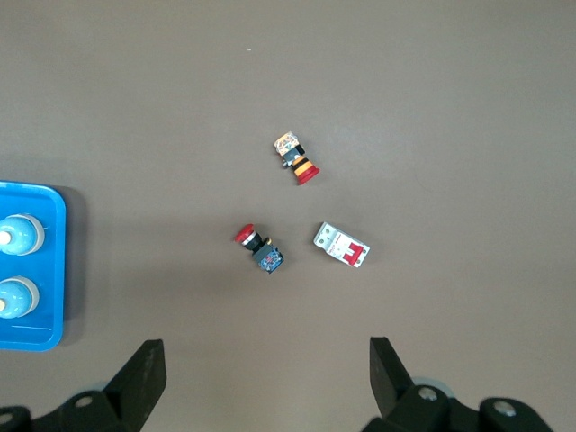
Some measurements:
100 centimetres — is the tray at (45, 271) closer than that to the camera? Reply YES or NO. YES.
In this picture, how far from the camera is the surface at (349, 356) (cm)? Around 58.9 centimetres.
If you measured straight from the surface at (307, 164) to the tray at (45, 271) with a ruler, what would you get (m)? Around 0.456 metres.
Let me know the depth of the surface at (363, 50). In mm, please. Around 529 millimetres.
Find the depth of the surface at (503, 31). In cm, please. Around 52.9 centimetres.
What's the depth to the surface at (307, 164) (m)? Around 0.519 metres.
